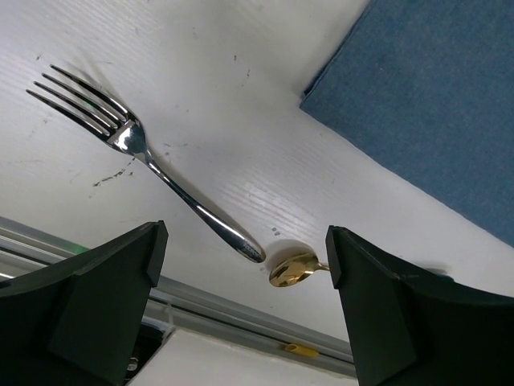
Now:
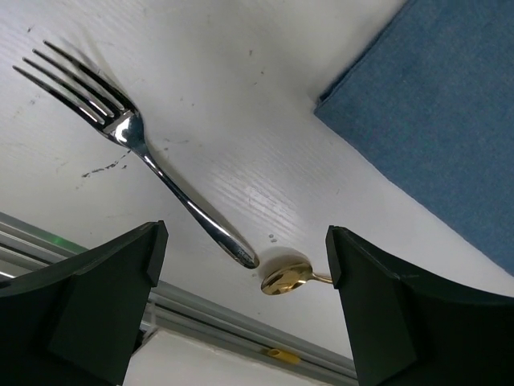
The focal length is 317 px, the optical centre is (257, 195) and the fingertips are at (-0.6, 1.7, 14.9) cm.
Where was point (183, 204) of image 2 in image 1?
[188, 204]
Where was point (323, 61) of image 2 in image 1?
[303, 58]
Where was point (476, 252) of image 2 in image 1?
[478, 229]
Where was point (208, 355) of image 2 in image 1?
[225, 351]
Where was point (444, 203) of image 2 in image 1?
[438, 183]
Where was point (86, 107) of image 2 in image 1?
[91, 121]
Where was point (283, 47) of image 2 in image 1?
[265, 49]
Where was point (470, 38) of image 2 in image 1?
[439, 22]
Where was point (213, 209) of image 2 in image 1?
[216, 207]
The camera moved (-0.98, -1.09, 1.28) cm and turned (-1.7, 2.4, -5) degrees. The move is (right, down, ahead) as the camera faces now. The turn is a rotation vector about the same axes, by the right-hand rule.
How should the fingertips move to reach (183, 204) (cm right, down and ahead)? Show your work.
Match in image 1: (188, 204)
Lens distortion: small
Without the rotation = (188, 204) rotated by (1.7, -2.4, 5) degrees = (174, 188)
Shift in y = 188 - 204 = -16 px
Pixels from centre = 188 - 195 = -7 px
Depth = (focal length × move down - pixels from centre × move ahead) / shift = (317 × (-1.09) - (-7) × 1.28) / (-16) = (-345.53 - (-8.96)) / (-16) = -336.57 / (-16) = 21.0 cm
Right of the camera = (x - centre x) × depth / focal length = (183 - 257) × 21.0 / 317 = -4.9 cm
Down from the camera = (y - centre y) × depth / focal length = (204 - 195) × 21.0 / 317 = 0.6 cm
Offset = (right, down, depth) - fingertips = (-4.9, 0.6, 21.0) - (-0.6, 1.7, 14.9) = (-4.3, -1.1, 6.1) cm
Would the fingertips close on that exact spot? no
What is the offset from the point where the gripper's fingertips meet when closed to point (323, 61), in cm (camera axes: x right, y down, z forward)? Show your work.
Match in image 1: (303, 58)
Lens distortion: small
Without the rotation = (303, 58) rotated by (1.7, -2.4, 5) degrees = (302, 52)
Shift in x = 302 - 323 = -21 px
Pixels from centre = 302 - 257 = 45 px
Depth = (focal length × move right - pixels from centre × move ahead) / shift = (317 × (-0.98) - 45 × 1.28) / (-21) = (-310.66 - 57.6) / (-21) = -368.26 / (-21) = 17.5 cm
Right of the camera = (x - centre x) × depth / focal length = (323 - 257) × 17.5 / 317 = 3.6 cm
Down from the camera = (y - centre y) × depth / focal length = (61 - 195) × 17.5 / 317 = -7.4 cm
Offset = (right, down, depth) - fingertips = (3.6, -7.4, 17.5) - (-0.6, 1.7, 14.9) = (4.2, -9.1, 2.6) cm
Would the fingertips close on that exact spot? no
